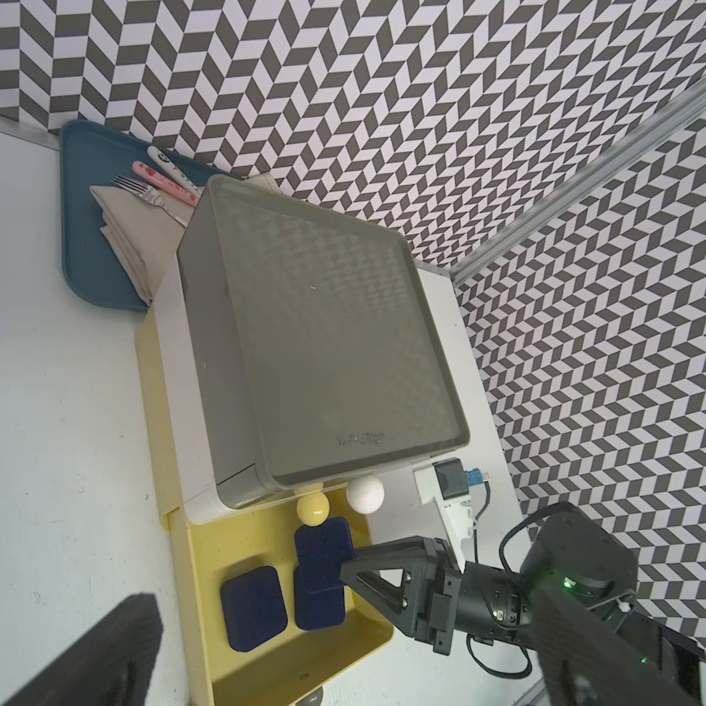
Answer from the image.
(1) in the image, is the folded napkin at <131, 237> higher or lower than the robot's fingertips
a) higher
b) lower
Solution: a
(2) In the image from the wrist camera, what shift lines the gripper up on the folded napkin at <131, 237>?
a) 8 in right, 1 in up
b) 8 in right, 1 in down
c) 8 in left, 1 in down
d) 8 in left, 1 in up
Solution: d
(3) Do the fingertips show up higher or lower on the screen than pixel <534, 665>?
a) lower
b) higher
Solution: b
